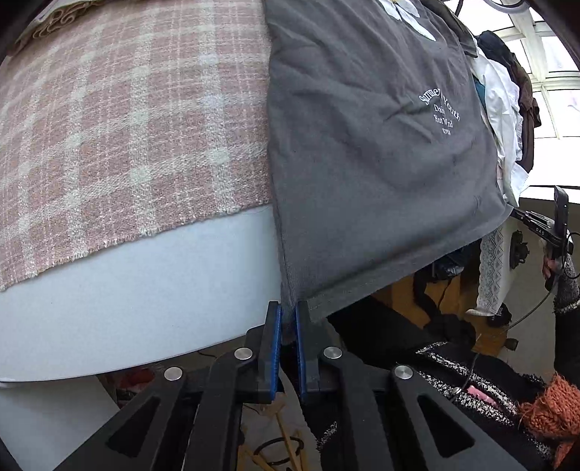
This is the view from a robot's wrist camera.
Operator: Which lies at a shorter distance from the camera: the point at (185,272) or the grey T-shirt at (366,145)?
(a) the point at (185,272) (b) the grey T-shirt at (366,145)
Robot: a
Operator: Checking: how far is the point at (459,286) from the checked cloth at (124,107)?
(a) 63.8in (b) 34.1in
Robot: a
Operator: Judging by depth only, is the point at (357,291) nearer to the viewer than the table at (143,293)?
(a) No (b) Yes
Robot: a
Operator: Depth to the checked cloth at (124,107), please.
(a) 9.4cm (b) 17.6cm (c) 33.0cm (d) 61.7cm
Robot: a
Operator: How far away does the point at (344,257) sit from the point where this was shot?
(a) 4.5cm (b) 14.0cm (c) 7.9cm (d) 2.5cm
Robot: b
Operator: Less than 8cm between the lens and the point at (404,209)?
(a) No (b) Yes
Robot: a
